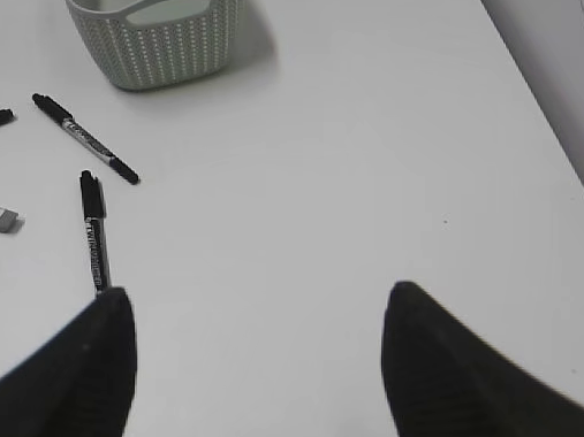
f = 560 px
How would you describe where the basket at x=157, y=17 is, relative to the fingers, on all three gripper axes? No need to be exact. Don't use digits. left by eighty-four millimetres, up by twenty millimetres and forward by four hundred twenty-five millimetres
